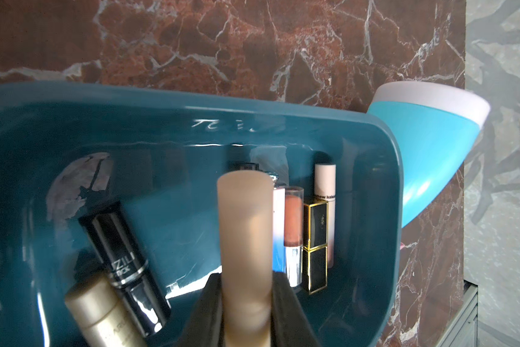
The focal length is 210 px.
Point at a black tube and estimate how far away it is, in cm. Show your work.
Pixel: (123, 254)
Edges: (98, 210), (159, 330)
Span in pixels = √((159 - 98)² + (330 - 210)²) = 135 px
True span ≈ 7.8 cm
Distance from the camera = focal length · true span / span in pixels = 210 · 7.8 / 135 = 12.1 cm
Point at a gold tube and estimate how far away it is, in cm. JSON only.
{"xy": [104, 318], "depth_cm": 11.1}
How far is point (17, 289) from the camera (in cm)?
9.8
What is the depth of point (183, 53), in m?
0.138
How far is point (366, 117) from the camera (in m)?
0.130
